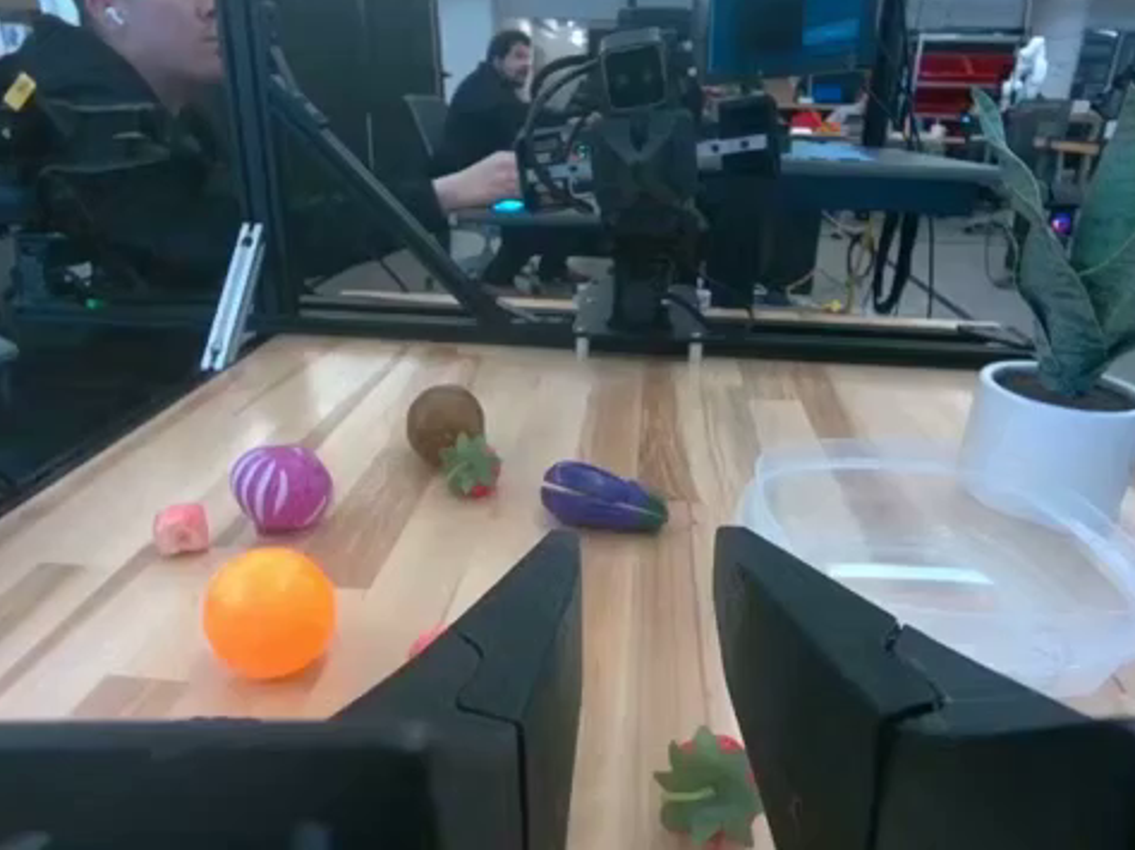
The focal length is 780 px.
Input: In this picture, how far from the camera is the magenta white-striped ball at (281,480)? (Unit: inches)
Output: 16.3 inches
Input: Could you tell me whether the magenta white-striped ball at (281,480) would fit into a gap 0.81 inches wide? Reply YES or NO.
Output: NO
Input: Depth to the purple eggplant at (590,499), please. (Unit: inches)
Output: 17.3 inches
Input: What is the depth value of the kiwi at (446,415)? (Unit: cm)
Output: 50.1 centimeters
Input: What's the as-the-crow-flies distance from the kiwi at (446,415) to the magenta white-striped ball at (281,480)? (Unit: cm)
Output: 12.0 centimeters
